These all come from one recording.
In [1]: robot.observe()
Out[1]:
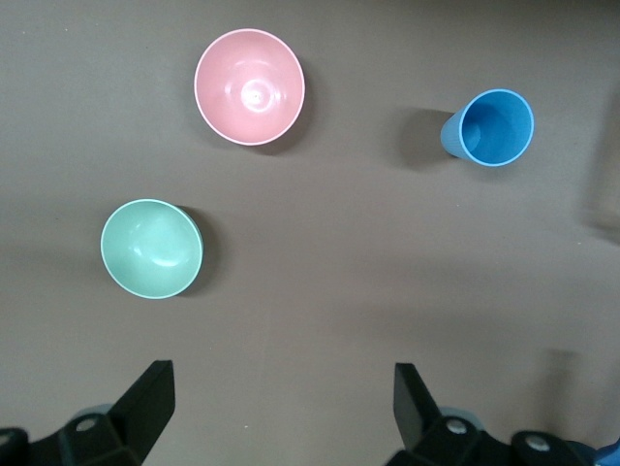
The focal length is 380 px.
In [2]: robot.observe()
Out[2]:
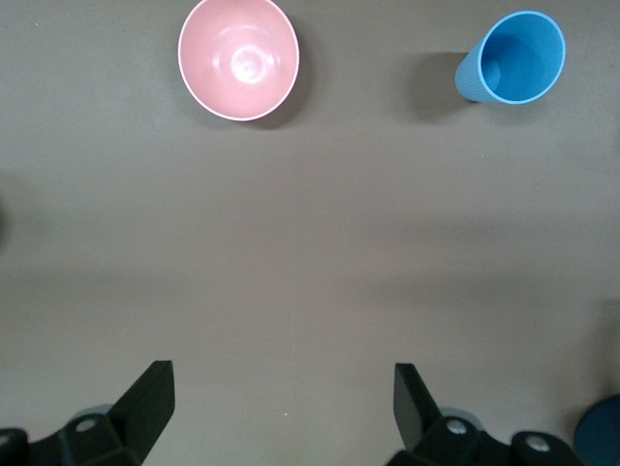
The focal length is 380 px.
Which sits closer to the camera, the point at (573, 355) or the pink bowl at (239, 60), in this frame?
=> The pink bowl at (239, 60) sits closer.
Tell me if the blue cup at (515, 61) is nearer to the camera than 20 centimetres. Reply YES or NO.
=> NO
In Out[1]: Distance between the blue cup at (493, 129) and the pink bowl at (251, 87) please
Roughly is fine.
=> Roughly 32 centimetres.
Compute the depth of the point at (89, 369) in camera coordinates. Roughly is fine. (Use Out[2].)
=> 58 centimetres, roughly.
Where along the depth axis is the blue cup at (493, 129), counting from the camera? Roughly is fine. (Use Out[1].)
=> Somewhere near 48 centimetres.
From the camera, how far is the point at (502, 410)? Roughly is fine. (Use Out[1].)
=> About 59 centimetres.
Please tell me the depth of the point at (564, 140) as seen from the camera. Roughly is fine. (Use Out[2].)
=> About 47 centimetres from the camera.
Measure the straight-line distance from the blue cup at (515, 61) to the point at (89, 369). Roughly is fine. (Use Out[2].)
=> I'd say 72 centimetres.
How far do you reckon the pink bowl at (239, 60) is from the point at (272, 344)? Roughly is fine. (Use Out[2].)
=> It's about 39 centimetres.
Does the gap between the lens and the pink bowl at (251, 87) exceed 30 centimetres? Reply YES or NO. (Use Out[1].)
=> YES
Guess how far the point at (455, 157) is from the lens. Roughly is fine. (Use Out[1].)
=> Close to 52 centimetres.
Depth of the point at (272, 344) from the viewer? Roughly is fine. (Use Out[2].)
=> I'd say 56 centimetres.
